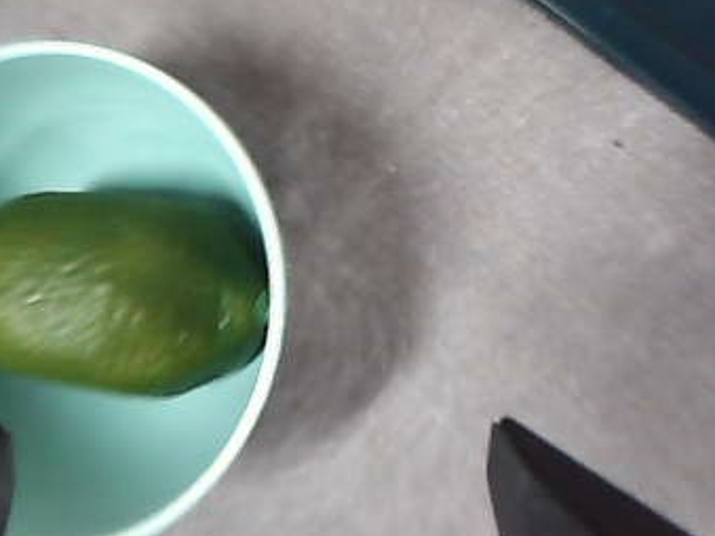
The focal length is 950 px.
Considering only the image, should the teal bowl at x=30, y=117 be slid left or right to align with the gripper? right
Does a forward move of 300 mm take the gripper's fingertips past the teal bowl at x=30, y=117? yes
